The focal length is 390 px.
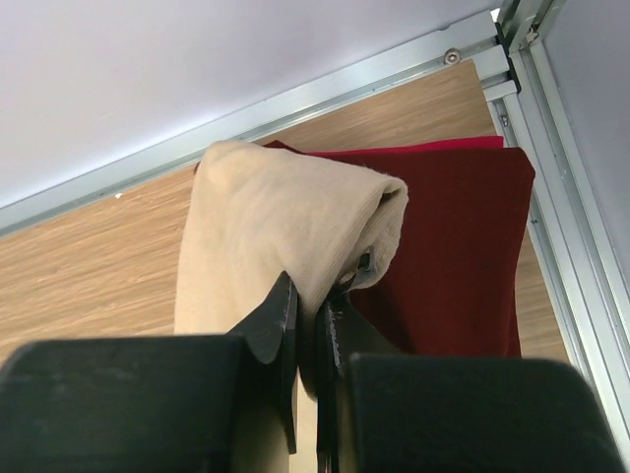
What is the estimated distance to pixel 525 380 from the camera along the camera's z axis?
32 mm

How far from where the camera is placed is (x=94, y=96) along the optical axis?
0.274 meters

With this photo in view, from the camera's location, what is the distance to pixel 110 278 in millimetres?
370

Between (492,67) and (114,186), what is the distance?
0.364m

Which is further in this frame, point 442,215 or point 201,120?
point 201,120

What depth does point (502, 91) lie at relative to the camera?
0.972 ft

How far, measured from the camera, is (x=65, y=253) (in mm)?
386

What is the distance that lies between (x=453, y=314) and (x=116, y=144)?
331 millimetres

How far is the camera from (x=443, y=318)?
246mm

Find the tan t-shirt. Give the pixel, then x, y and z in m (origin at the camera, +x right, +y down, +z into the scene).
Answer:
(281, 212), at (-0.014, -0.009, 0.154)

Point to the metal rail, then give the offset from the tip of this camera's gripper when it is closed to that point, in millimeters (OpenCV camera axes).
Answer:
(561, 236), offset (187, -17, 137)

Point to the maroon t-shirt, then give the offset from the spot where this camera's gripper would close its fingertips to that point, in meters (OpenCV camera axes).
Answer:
(458, 256), offset (0.091, -0.005, 0.091)

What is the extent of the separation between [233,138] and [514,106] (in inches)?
9.39

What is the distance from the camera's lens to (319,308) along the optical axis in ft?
0.382

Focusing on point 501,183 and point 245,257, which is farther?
point 501,183

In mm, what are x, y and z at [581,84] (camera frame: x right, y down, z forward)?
(193, -110, 277)

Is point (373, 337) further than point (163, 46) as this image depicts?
No

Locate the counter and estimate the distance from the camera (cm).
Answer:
[89,286], 37.7 cm

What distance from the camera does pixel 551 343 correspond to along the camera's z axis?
0.268 m

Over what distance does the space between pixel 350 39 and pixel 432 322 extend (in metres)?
0.224

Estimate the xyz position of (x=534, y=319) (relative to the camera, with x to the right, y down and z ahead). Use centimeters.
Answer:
(15.4, 5.9, 27.1)
